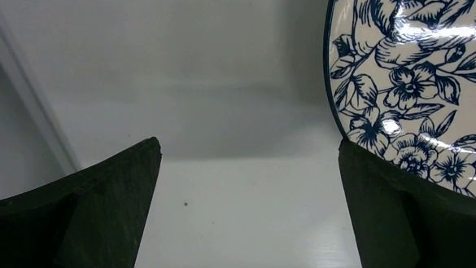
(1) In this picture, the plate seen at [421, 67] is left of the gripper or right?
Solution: Right
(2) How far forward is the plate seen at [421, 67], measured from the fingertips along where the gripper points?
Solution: 0.9 in
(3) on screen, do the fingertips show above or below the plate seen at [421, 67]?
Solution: Below
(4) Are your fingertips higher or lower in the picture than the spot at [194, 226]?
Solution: Higher
